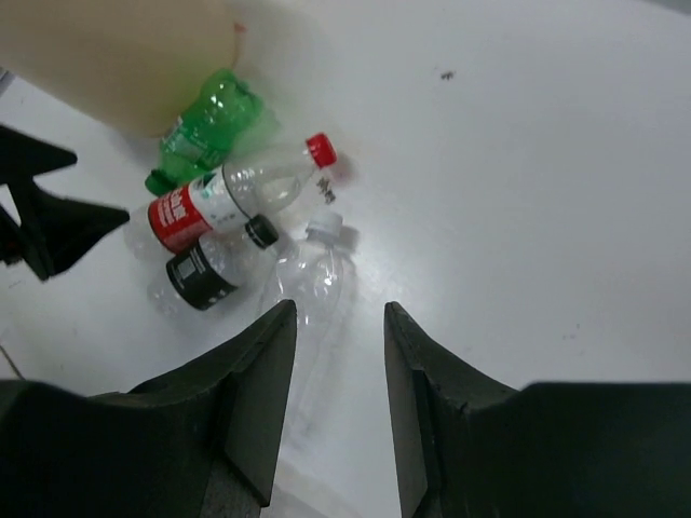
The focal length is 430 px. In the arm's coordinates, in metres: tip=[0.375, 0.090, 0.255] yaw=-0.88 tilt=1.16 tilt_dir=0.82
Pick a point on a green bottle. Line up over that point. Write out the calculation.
Green bottle: at (198, 145)
Going straight down, the gripper lands at: (424, 347)
Error right in the picture ≈ -0.219 m
Error up in the picture ≈ 0.204 m
Picture right, in the arm's axes = (cos(yaw), sin(yaw)) = (cos(-0.88), sin(-0.88)) = (0.637, -0.771)
Picture up, in the arm's axes = (-sin(yaw), cos(yaw)) = (0.771, 0.637)
Move = error right × picture right + error up × picture up = -0.219 × (0.637, -0.771) + 0.204 × (0.771, 0.637) = (0.018, 0.299) m
Goal = tip + move = (0.375, 0.090) + (0.018, 0.299) = (0.393, 0.389) m
Distance to move = √(0.018² + 0.299²) = 0.300 m
Lined up already (within 0.02 m)? 0.300 ≥ 0.02, so no
